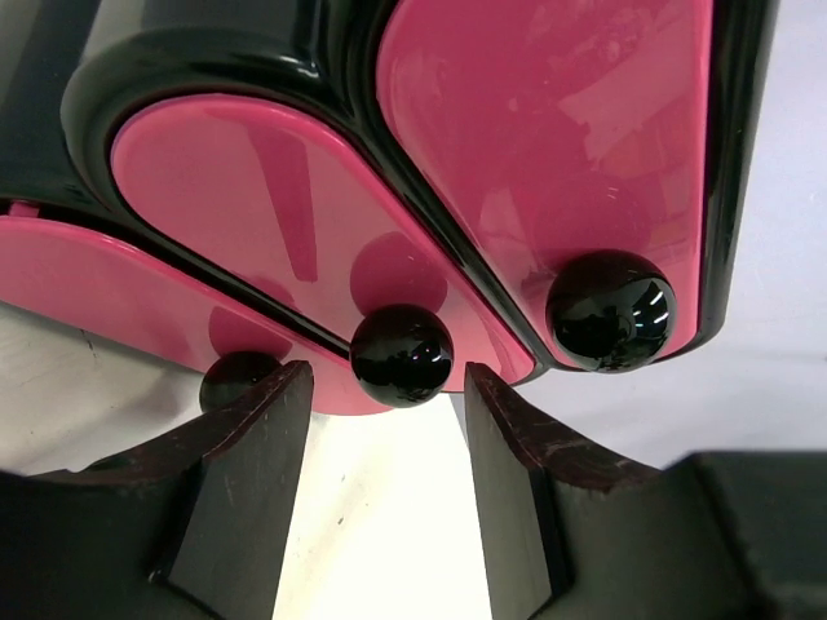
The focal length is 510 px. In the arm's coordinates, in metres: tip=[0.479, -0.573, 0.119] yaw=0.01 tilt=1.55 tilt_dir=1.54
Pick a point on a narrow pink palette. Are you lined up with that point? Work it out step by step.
Narrow pink palette: pixel (573, 158)
Going straight down, the gripper lands at: (385, 371)
Error right in the picture ≈ -0.048 m, after correcting for the viewing angle (in raw pixels, the point is right of the landing spot)
Error up in the picture ≈ 0.004 m
Picture right, in the arm's axes = (cos(yaw), sin(yaw)) = (cos(0.01), sin(0.01)) = (1.000, 0.010)
Picture up, in the arm's axes = (-sin(yaw), cos(yaw)) = (-0.010, 1.000)
Move = error right × picture right + error up × picture up = -0.048 × (1.000, 0.010) + 0.004 × (-0.010, 1.000) = (-0.048, 0.004) m
Target = tip + move = (0.479, -0.573) + (-0.048, 0.004) = (0.431, -0.569) m
Length of the move = √((-0.048)² + 0.004²) = 0.048 m
Lined up (within 0.02 m)? 0.048 ≥ 0.02, so no
